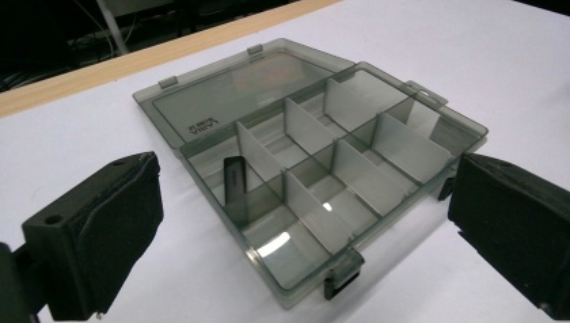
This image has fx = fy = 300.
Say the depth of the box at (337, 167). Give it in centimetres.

23.4 centimetres.

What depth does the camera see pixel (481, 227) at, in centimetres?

8.0 centimetres.

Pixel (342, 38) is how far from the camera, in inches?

15.8 inches.

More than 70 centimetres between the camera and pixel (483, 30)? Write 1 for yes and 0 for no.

0

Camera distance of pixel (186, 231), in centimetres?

21.5 centimetres.

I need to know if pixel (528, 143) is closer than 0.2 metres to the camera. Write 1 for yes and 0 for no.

0

